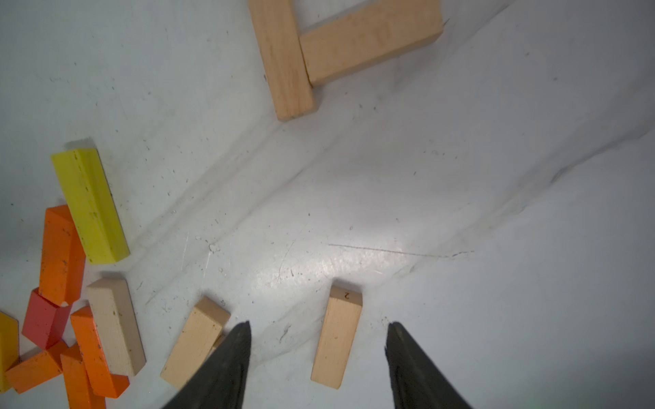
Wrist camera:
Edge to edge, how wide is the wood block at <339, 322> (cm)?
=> 2.4 cm
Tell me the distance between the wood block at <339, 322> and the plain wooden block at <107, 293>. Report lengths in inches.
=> 7.9 in
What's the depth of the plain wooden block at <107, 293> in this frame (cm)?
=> 20.0 cm
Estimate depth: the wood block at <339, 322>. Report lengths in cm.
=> 16.7 cm
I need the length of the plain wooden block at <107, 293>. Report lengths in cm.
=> 9.1 cm
